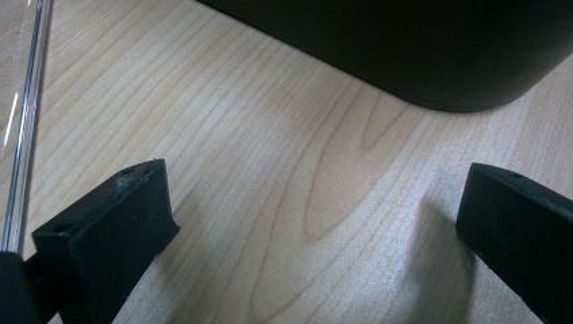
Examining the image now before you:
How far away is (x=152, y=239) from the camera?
2.98 inches

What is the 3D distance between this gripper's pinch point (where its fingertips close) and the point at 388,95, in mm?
45

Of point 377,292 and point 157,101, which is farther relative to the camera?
point 157,101

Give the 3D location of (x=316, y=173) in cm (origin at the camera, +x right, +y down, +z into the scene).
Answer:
(1.1, 0.4, 10.3)

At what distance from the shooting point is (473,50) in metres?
0.086

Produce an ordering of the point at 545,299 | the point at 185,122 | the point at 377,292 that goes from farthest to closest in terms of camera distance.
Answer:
the point at 185,122
the point at 377,292
the point at 545,299

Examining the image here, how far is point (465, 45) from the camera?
0.279 feet

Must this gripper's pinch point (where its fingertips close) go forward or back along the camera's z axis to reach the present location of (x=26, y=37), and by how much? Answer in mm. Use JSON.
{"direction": "forward", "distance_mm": 18}

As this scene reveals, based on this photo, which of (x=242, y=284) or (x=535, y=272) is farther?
(x=242, y=284)

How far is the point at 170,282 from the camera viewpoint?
88mm

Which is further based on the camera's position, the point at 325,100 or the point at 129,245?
the point at 325,100

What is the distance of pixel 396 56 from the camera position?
0.100 metres

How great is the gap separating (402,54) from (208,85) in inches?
2.90

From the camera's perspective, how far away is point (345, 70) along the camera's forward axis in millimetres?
120

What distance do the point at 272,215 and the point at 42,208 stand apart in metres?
0.077

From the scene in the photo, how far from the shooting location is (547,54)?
8.7 centimetres

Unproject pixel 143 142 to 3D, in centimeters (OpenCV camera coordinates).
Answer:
(-5.2, -0.7, 10.8)

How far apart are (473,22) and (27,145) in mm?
152

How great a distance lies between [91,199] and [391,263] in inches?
3.28

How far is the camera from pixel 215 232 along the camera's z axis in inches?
3.70

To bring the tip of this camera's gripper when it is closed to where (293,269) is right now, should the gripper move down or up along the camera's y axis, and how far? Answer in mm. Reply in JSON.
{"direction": "down", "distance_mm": 26}

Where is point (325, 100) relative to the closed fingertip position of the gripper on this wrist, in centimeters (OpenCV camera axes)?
(0.5, -3.1, 0.4)

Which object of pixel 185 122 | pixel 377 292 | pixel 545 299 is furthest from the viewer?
pixel 185 122

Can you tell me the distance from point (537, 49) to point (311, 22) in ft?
0.232

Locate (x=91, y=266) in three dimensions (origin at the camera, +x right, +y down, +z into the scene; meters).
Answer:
(-0.038, 0.021, 0.057)

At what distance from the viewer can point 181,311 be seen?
0.084 m

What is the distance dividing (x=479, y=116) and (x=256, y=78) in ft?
0.293
